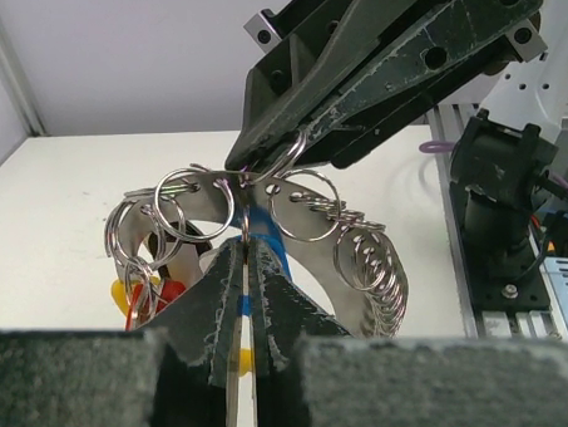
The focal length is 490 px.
The photo places the point at (164, 126) at a depth of 87.0 centimetres.
In this image, the depth of the point at (95, 68) is roughly 81.6 centimetres.
The straight-line distance between the point at (92, 373) and the point at (415, 310) is 49.5 centimetres.
The point at (344, 29) sits deeper in the scene than the point at (92, 373), by 13.0 centimetres.
Out of the point at (385, 136) and the point at (4, 314), closest to the camera is the point at (385, 136).
